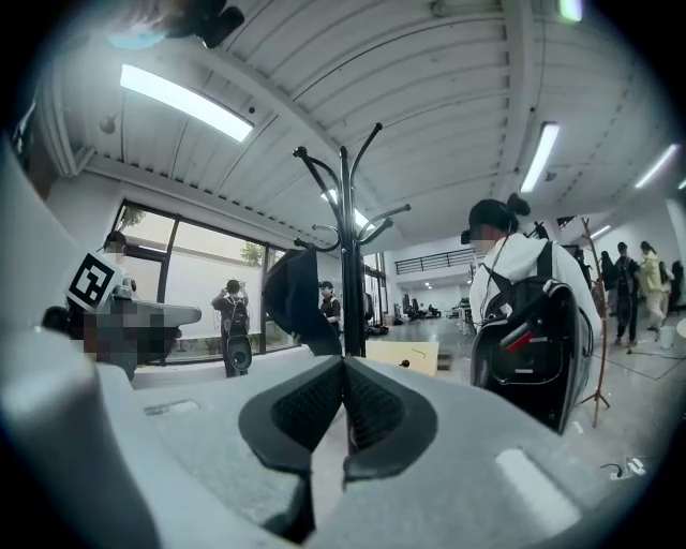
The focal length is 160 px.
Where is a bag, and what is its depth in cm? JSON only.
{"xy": [295, 301], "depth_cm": 30.2}
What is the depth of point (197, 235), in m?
2.031
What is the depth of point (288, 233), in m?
3.111
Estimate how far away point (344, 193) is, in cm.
41.6
